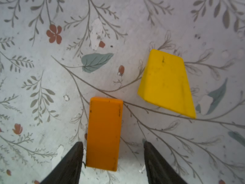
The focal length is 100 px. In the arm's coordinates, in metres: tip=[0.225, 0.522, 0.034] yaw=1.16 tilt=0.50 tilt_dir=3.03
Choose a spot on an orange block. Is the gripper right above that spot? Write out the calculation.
Orange block: pixel (104, 127)
Going straight down, the gripper lands at: (112, 148)
Gap right in the image ~ -0.006 m
Gap up in the image ~ 0.020 m
Image right, in the arm's axes = (cos(yaw), sin(yaw)) = (cos(1.16), sin(1.16)) = (0.399, 0.917)
Image up, in the arm's axes = (-sin(yaw), cos(yaw)) = (-0.917, 0.399)
Move = gap right * image right + gap up * image up = -0.006 * (0.399, 0.917) + 0.020 * (-0.917, 0.399) = (-0.021, 0.002) m
Goal = tip + move = (0.225, 0.522) + (-0.021, 0.002) = (0.204, 0.524) m
Distance to move = sqrt((-0.021)**2 + 0.002**2) = 0.021 m
Lined up (within 0.02 m)? 0.021 >= 0.02, so no
